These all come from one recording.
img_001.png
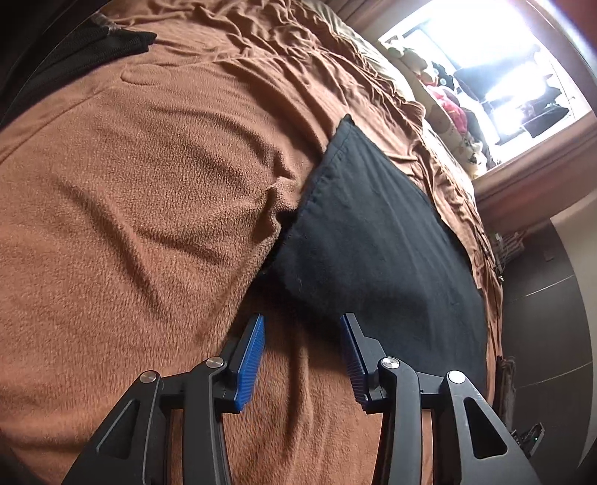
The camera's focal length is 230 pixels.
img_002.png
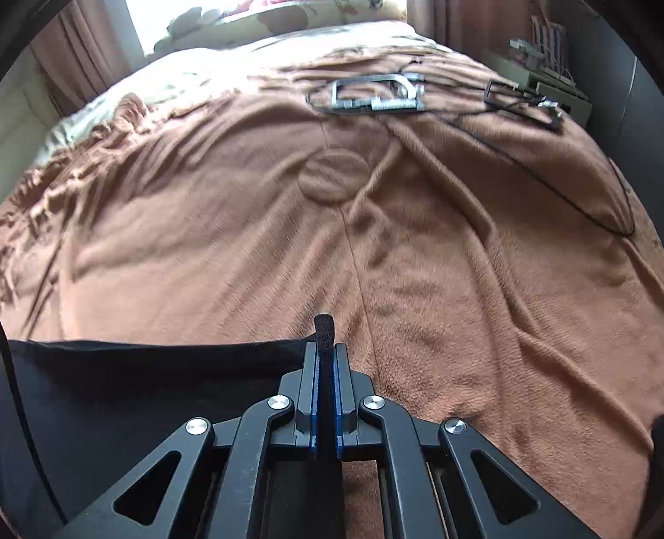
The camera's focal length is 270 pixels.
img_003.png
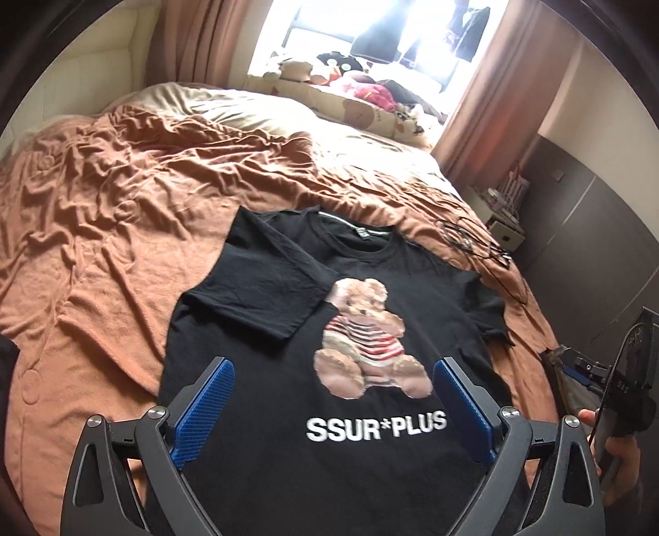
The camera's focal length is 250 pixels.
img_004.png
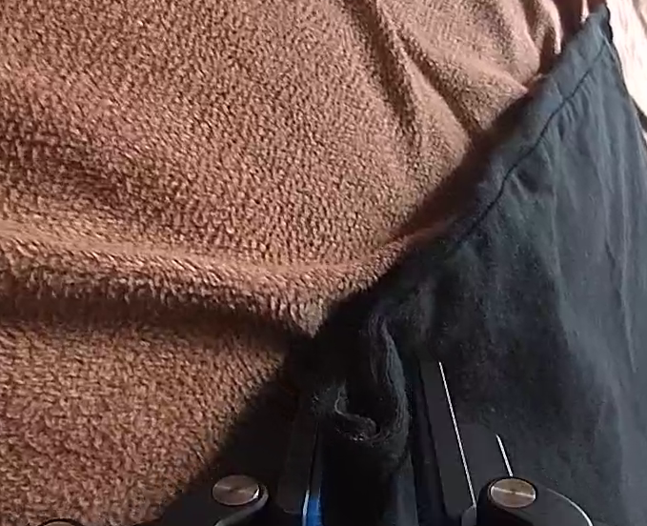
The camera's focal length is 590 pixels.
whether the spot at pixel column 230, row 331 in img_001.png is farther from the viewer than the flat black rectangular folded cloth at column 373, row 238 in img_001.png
No.
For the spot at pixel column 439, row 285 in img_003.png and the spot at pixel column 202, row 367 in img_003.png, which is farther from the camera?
spot at pixel column 439, row 285 in img_003.png
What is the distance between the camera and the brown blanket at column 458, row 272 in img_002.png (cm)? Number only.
17.4
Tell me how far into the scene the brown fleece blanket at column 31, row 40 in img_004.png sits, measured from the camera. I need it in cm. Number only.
8.0
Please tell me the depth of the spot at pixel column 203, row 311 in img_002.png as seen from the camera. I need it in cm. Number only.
17.5
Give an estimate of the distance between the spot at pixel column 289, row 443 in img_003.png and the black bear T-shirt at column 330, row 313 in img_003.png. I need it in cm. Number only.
19.8
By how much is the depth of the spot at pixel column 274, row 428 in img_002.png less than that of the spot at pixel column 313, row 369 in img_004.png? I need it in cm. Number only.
4.4
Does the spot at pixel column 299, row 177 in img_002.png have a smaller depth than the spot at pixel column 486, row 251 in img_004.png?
No.
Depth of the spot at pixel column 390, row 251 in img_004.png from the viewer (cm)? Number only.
13.8
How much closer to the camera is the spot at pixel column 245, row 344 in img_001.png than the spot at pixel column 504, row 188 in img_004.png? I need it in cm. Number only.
8.2
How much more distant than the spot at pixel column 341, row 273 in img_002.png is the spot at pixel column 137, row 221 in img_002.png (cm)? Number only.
3.9
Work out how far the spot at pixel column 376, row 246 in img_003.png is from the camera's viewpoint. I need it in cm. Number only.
52.8
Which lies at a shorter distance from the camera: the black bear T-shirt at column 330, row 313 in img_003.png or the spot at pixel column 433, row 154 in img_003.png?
black bear T-shirt at column 330, row 313 in img_003.png
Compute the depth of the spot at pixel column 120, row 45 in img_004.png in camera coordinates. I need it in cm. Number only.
9.3
